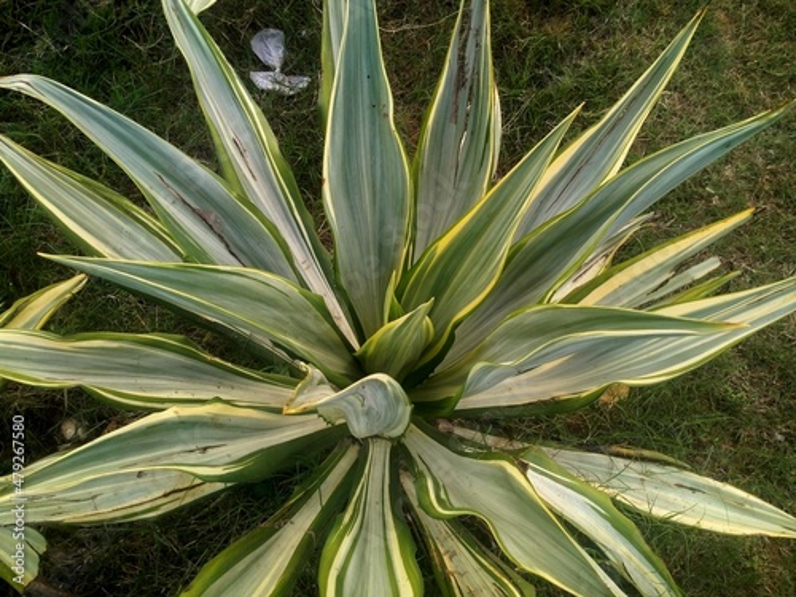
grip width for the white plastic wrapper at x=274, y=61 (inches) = 3
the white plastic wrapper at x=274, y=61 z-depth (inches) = 99
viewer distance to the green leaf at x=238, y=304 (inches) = 66
